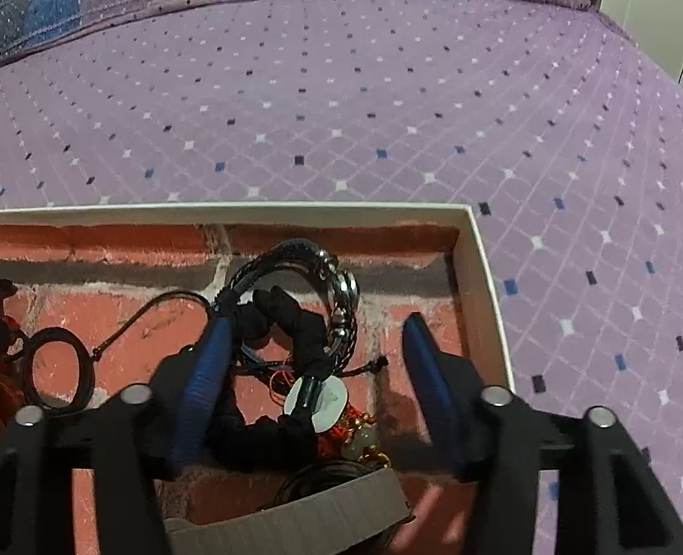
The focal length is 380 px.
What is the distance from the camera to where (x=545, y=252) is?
189mm

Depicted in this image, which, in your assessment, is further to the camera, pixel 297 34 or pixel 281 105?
pixel 297 34

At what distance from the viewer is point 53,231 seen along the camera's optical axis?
17.8 cm

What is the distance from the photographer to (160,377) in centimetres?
8.5

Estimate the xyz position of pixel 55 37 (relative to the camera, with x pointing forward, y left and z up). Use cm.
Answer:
(47.0, 55.5, 45.0)

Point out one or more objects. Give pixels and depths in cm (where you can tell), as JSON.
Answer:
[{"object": "grey band", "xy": [287, 525]}, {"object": "black scrunchie", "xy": [250, 437], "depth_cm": 12.1}, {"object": "black ring", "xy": [56, 371]}]

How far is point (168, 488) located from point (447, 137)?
10.36 inches

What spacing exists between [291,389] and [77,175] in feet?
0.782

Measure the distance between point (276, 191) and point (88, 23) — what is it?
25.95 inches

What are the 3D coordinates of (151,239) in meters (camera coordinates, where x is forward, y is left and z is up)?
(0.181, 0.099, 0.018)

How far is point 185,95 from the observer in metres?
0.297

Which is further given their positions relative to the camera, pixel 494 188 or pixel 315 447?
pixel 494 188

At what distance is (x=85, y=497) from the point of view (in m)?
0.115

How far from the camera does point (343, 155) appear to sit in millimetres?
235

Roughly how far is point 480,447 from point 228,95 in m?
0.317

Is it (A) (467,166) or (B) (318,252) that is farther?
(A) (467,166)

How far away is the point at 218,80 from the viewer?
315 millimetres

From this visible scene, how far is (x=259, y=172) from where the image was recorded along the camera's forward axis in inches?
8.96
